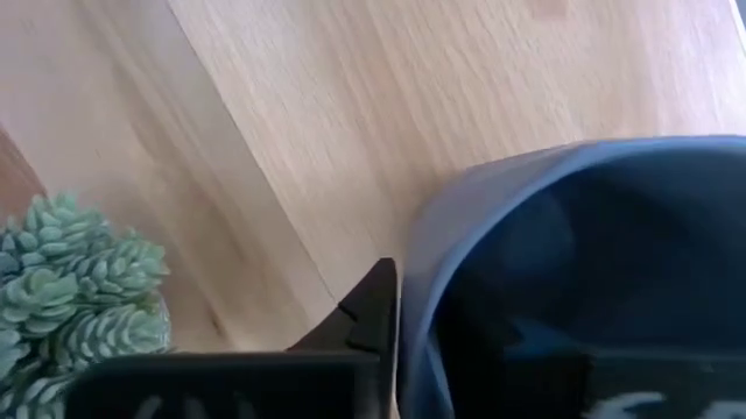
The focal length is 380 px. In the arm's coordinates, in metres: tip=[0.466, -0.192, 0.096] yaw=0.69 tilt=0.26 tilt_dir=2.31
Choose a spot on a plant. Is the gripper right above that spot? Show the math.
Plant: at (82, 272)
Where the gripper would land: (405, 241)
Offset right in the picture ≈ -0.104 m
Offset up in the picture ≈ -0.002 m
Picture right, in the arm's axes = (cos(yaw), sin(yaw)) = (cos(0.69), sin(0.69)) = (0.771, 0.637)
Picture up, in the arm's axes = (-sin(yaw), cos(yaw)) = (-0.637, 0.771)
Move = offset right × picture right + offset up × picture up = -0.104 × (0.771, 0.637) + (-0.002) × (-0.637, 0.771) = (-0.079, -0.068) m
Goal = tip + move = (0.466, -0.192) + (-0.079, -0.068) = (0.387, -0.260) m
Length of the move = √((-0.079)² + (-0.068)²) = 0.104 m
Lined up (within 0.02 m)? 0.104 ≥ 0.02, so no
